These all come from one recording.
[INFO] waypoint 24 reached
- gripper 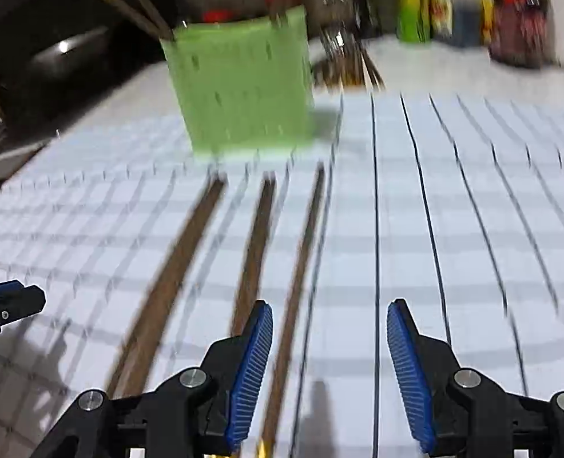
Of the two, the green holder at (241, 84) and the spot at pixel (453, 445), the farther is the green holder at (241, 84).
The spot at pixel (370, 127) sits 37 centimetres from the camera.
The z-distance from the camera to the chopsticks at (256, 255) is 25 centimetres.
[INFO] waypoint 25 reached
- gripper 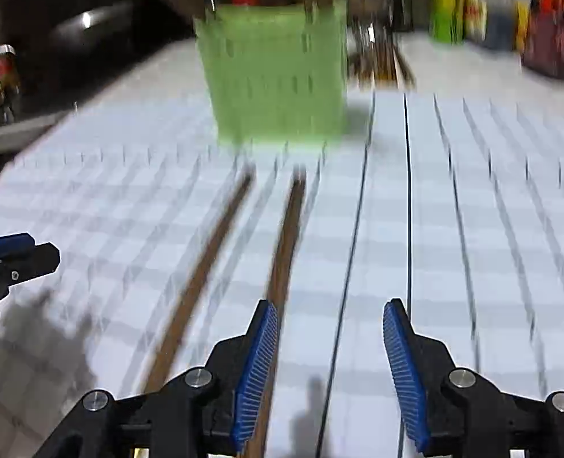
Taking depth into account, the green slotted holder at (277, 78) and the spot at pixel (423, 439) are 31 centimetres apart.
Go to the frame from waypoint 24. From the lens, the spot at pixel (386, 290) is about 21 centimetres away.
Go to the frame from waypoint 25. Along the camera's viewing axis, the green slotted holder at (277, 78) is 30 centimetres out.
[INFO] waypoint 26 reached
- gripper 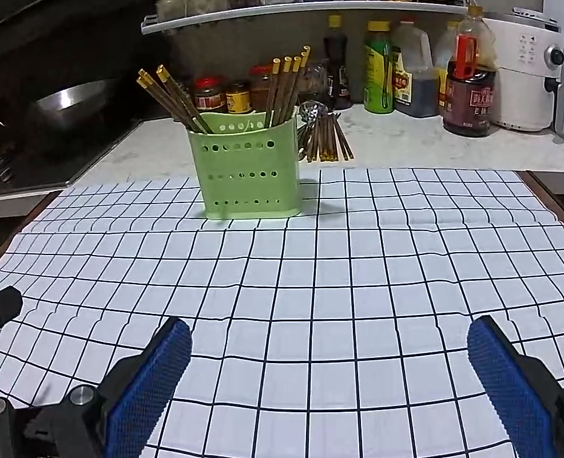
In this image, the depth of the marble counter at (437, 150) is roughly 63 centimetres.
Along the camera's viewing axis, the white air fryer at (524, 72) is 60 centimetres out.
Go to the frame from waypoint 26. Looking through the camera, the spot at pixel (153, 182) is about 63 centimetres away.
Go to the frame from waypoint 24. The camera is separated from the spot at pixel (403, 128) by 36 centimetres.
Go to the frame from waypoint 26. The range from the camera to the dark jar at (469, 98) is 63 centimetres.
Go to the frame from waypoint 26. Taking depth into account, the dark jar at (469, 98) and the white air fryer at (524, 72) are 17 centimetres apart.
